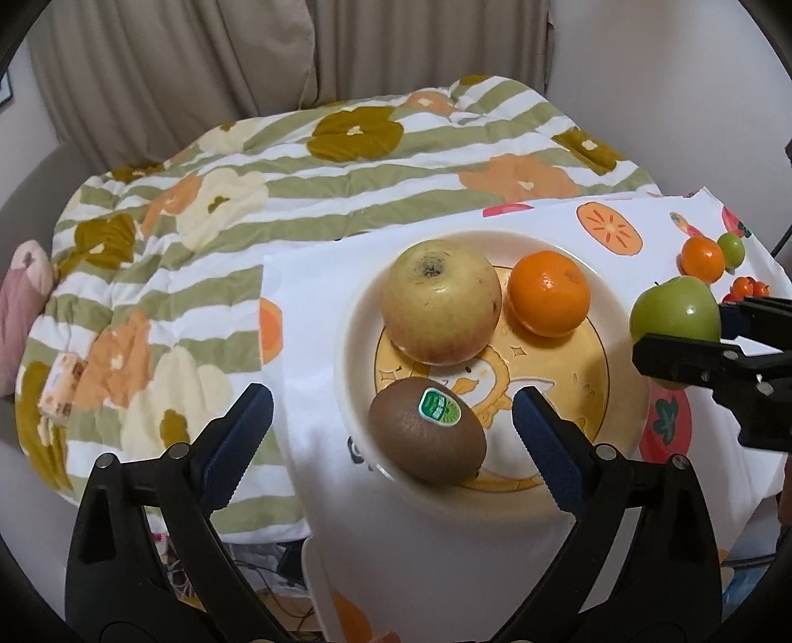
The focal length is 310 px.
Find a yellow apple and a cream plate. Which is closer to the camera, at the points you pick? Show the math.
Yellow apple: pixel (441, 291), depth ≈ 14.5 cm
Cream plate: pixel (584, 374), depth ≈ 17.1 cm
Depths: 14.5 < 17.1
Closer to the camera: yellow apple
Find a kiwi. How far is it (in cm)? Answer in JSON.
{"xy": [430, 434], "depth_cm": 12.4}
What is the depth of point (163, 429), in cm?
33.7
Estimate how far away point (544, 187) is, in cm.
57.6
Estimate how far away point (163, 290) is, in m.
0.500
